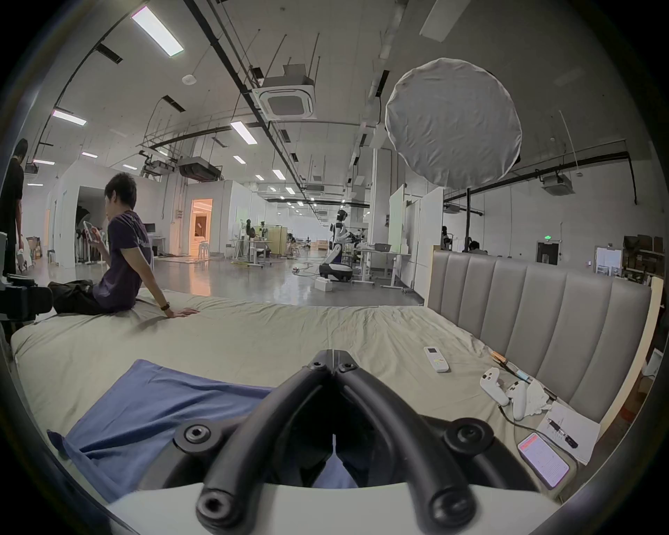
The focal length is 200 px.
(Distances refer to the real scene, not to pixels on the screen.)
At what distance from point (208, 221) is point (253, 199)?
1.910 metres

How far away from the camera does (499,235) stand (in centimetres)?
549.2

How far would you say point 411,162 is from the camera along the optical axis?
1.131m

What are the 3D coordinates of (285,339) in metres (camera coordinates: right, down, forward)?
(-0.176, 0.258, 0.666)

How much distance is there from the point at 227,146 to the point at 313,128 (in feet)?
10.841

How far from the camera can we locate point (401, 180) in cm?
586.7

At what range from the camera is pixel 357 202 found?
7106 millimetres

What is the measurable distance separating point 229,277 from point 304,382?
14.741ft

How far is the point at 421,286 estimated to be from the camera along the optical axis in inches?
124.33

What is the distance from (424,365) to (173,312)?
1.054m

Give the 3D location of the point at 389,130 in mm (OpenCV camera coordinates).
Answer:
(348, -883, 1041)

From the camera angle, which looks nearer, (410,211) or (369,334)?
(369,334)

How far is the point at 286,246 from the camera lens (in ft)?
22.298

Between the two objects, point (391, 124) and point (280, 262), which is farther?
point (280, 262)

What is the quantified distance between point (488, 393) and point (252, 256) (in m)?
6.517

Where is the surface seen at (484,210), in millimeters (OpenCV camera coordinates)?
(5964, -2291, 6186)

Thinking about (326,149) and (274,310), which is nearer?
(274,310)

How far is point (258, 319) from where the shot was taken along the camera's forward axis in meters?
0.814

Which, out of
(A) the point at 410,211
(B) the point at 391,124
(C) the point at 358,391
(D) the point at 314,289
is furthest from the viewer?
(A) the point at 410,211

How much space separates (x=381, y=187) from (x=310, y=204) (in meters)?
2.661

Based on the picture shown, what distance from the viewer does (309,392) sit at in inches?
2.88

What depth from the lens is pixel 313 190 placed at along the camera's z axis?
283.44 inches

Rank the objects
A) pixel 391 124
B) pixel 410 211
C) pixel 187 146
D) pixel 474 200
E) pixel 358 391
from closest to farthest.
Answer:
pixel 358 391 < pixel 391 124 < pixel 410 211 < pixel 187 146 < pixel 474 200
